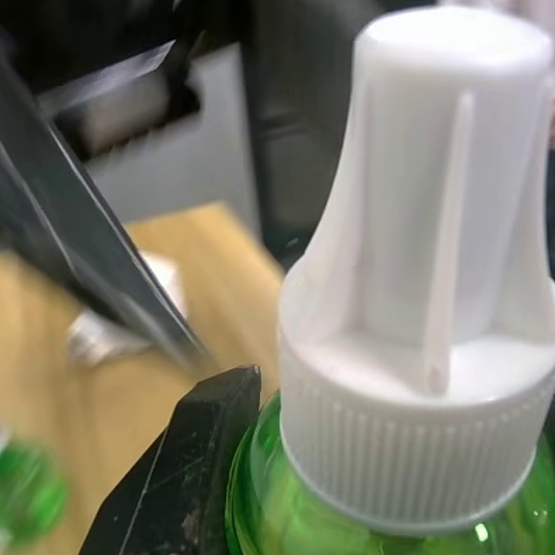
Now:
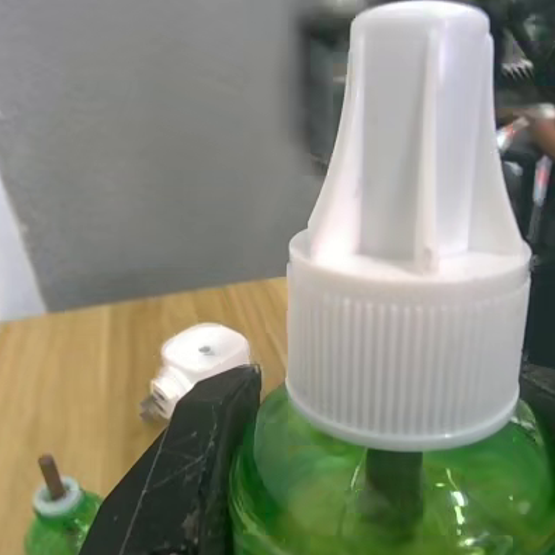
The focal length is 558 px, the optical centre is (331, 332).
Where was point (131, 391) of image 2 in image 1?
[50, 339]
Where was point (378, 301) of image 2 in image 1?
moved
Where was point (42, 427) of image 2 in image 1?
out of view
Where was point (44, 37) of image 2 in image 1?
out of view
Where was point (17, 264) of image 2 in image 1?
out of view
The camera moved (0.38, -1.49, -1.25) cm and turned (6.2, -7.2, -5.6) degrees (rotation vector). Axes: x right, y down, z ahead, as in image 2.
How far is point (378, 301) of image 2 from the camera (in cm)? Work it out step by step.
Same point in image 1: it moved, so can't triangulate
Estimated depth: about 5.6 cm
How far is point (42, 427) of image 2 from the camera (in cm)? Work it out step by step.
Same point in image 1: out of view, so can't triangulate
Estimated depth: about 38.0 cm
